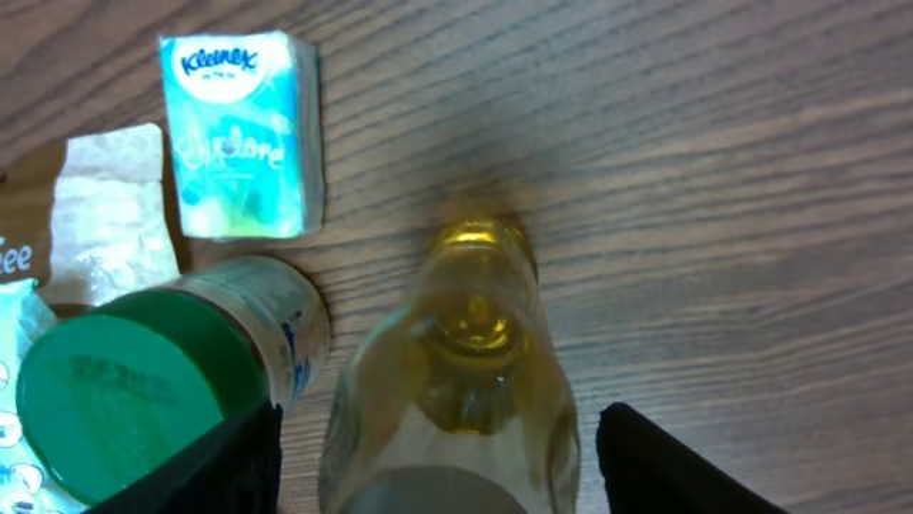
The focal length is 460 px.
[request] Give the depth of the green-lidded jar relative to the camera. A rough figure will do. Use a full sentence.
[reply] The distance from the camera to the green-lidded jar comes out to 13 centimetres.
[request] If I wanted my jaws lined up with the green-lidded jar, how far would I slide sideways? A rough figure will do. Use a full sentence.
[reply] The horizontal offset in the image from the tool tip to the green-lidded jar is 8 centimetres to the left.
